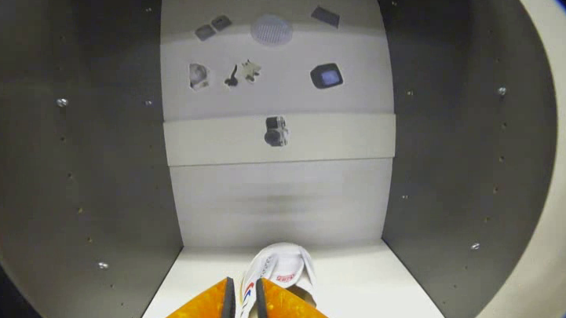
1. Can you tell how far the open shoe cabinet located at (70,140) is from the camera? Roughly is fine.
about 15cm
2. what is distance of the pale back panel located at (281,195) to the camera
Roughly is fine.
about 37cm
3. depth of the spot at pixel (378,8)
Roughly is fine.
about 33cm
